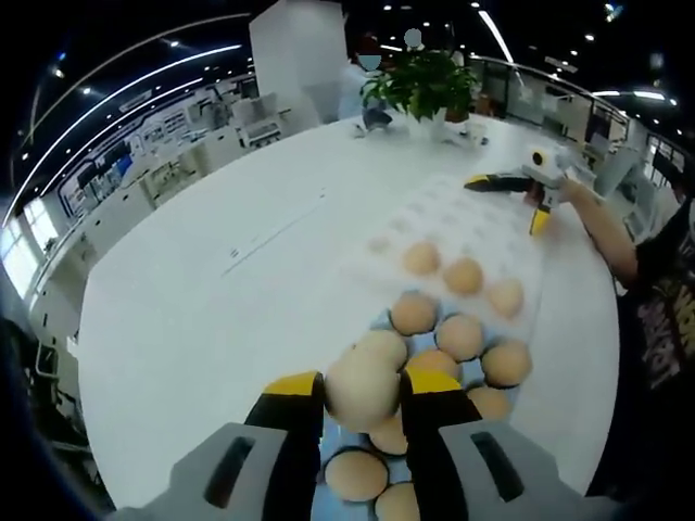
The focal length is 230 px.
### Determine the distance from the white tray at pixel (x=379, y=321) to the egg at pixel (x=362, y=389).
Approximately 11.0 cm

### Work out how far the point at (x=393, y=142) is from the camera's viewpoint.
Approximately 68.3 cm

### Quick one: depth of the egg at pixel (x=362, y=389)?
Approximately 8.9 cm

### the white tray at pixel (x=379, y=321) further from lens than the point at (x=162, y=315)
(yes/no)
No

